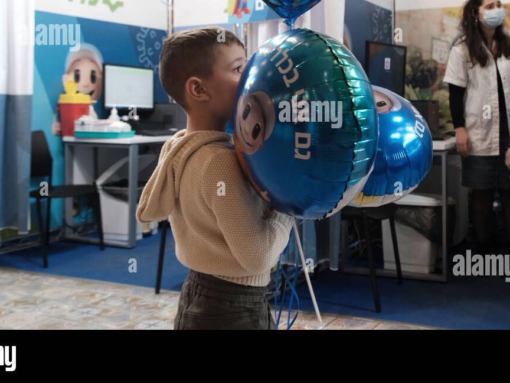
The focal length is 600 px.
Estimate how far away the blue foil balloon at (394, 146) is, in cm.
119.4
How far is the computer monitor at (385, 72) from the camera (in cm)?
354.3
